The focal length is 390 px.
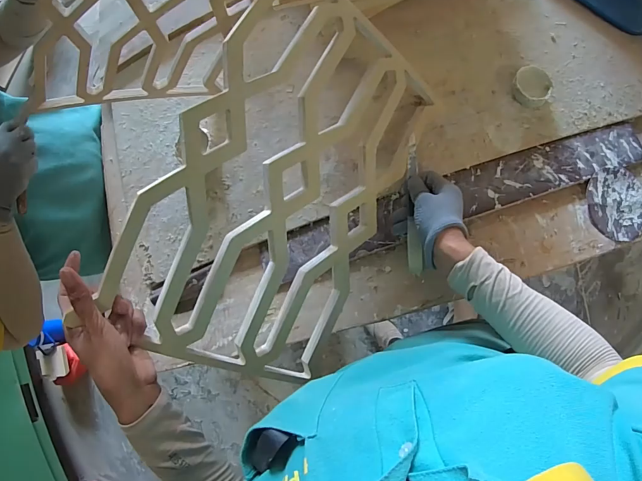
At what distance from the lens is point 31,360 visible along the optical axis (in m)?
1.49

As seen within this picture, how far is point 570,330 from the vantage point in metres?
0.34

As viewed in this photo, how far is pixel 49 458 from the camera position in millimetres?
1310

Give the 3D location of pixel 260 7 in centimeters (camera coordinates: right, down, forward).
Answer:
(-6.4, -23.0, 33.3)

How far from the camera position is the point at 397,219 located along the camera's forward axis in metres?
0.52

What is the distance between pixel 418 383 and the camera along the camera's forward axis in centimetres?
26.7

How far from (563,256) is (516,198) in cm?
10.9

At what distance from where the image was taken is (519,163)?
510 mm

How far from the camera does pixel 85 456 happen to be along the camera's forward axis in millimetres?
1569

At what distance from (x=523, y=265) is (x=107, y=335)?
50.1cm

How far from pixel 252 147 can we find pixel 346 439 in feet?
1.55

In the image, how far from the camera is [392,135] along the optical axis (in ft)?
1.81

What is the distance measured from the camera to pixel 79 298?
0.926 feet

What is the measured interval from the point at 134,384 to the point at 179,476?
108 mm

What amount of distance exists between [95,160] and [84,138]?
5.2 cm

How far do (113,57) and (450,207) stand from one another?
46.3cm

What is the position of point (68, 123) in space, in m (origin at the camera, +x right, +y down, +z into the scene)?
(-0.478, -0.224, 0.596)

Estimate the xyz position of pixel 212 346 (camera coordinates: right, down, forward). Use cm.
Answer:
(-17.2, 16.3, 57.5)
